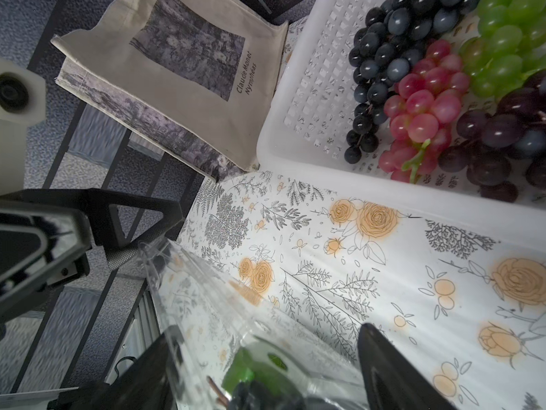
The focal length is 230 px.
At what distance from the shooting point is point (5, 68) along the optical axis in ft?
0.402

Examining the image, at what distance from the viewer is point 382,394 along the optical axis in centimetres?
7.9

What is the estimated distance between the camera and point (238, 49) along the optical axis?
462 millimetres

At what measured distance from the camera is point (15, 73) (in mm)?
128

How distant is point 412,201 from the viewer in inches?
4.45

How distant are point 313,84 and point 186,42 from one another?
306 millimetres

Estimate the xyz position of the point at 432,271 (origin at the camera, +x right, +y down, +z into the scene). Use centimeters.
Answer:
(12.7, 4.9, 18.6)

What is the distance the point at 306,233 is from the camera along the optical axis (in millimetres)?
290

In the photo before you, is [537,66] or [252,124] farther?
[252,124]

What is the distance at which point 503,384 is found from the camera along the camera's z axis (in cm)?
14.3

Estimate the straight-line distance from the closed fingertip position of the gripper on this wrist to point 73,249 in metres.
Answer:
0.086

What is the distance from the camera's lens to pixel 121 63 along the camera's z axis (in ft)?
1.069

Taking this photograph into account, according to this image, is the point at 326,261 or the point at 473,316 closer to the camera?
the point at 473,316

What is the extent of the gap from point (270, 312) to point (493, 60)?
290 mm

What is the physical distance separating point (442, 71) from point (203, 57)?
0.380 meters

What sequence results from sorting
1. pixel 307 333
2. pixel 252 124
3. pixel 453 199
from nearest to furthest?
pixel 453 199, pixel 307 333, pixel 252 124

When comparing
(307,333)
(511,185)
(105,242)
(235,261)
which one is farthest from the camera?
(235,261)

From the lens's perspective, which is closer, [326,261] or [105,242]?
[105,242]

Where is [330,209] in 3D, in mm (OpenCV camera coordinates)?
(68, 6, 276)

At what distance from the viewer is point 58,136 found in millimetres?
463

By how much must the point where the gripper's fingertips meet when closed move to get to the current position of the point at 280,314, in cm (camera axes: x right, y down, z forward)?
(1.1, 7.0, 17.8)

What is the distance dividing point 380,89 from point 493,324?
193 mm

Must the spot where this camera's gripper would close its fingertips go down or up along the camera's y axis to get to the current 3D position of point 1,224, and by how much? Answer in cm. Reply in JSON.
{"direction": "up", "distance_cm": 4.4}

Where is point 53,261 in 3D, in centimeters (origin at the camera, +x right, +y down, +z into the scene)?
(-9.0, 2.1, 9.0)

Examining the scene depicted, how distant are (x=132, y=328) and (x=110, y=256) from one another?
559 mm

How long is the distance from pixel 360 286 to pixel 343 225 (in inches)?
2.44

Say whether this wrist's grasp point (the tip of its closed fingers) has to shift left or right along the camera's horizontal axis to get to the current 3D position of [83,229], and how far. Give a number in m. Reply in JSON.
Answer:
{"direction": "left", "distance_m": 0.077}
